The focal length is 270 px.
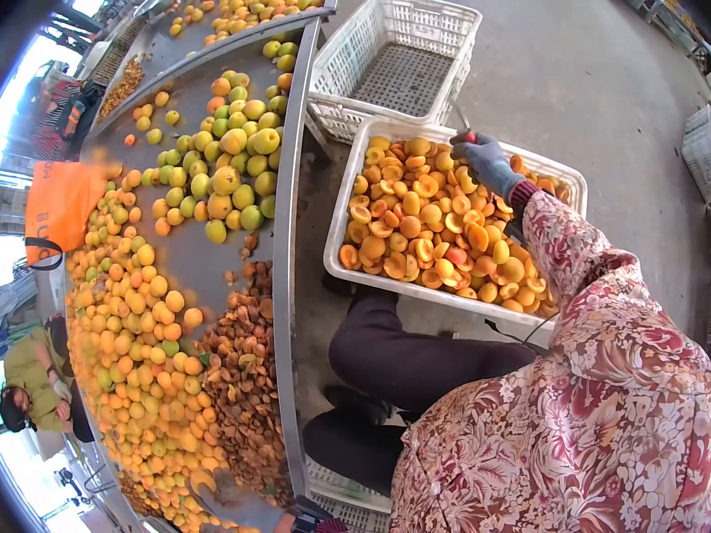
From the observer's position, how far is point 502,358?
328mm

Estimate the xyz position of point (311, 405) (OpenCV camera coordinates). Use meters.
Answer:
(-0.148, 0.450, 0.806)

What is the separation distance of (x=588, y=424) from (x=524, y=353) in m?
0.258

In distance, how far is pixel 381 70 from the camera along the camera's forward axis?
2.548ft

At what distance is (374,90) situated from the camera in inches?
30.83

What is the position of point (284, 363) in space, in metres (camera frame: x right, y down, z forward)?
(-0.101, 0.134, 0.359)

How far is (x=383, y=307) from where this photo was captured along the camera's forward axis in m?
0.483

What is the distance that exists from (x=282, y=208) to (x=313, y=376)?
60.3 cm

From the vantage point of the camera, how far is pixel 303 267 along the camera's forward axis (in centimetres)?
80.2

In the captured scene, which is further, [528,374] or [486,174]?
[486,174]

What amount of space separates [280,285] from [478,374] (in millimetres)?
300

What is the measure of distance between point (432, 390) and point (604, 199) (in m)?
0.893

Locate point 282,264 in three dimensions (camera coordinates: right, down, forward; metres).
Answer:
(-0.100, -0.003, 0.364)

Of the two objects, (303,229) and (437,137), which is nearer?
(437,137)

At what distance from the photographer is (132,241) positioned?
47.3cm

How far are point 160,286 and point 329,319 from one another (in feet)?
1.533

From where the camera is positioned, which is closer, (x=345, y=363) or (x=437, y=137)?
(x=345, y=363)

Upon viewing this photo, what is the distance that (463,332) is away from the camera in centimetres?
70.5

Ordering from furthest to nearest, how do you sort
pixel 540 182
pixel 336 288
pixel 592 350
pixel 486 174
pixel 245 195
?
pixel 336 288 > pixel 540 182 > pixel 245 195 > pixel 486 174 > pixel 592 350

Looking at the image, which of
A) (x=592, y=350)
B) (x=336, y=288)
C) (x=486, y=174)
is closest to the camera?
(x=592, y=350)

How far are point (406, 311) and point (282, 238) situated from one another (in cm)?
50.6

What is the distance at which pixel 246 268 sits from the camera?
414 millimetres

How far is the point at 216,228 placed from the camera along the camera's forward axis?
1.377 feet
